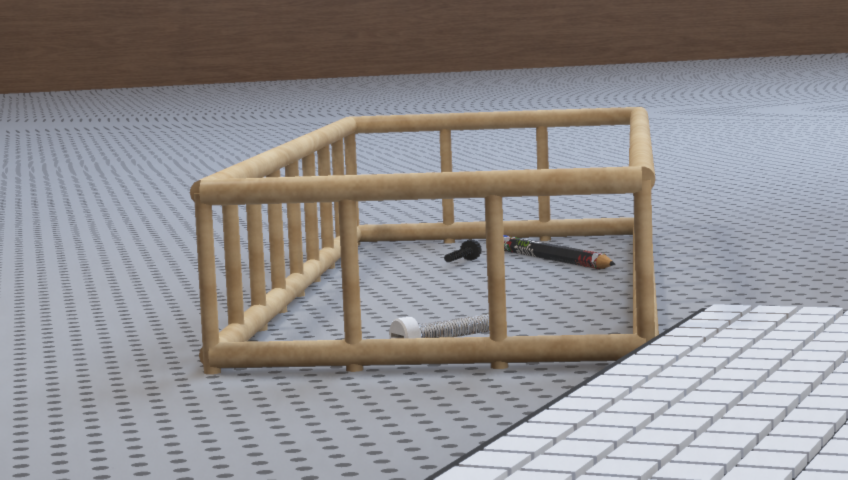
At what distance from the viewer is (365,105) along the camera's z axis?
9.219ft

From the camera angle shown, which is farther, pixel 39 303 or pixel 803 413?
pixel 39 303

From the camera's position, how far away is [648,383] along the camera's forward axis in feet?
2.096

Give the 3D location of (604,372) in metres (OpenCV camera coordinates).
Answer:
(0.065, 0.047, 0.676)

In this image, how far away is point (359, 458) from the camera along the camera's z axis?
62.1 centimetres

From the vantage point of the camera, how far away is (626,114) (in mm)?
1141

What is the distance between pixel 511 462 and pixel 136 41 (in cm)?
340.5

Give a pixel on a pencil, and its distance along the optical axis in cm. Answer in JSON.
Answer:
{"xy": [557, 253], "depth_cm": 105.7}

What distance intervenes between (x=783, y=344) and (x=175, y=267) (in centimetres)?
49.4

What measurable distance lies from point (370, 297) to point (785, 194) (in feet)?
1.635

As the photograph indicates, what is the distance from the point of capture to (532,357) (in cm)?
75.9

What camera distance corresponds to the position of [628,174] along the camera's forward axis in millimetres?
745

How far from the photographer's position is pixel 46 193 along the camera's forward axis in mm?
1607

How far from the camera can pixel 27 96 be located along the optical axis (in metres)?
3.639

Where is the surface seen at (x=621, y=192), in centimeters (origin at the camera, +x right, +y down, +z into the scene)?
(7.8, -1.9, 74.8)

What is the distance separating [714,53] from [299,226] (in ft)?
10.655

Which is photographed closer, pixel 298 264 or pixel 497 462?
pixel 497 462

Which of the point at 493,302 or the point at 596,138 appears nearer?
the point at 493,302
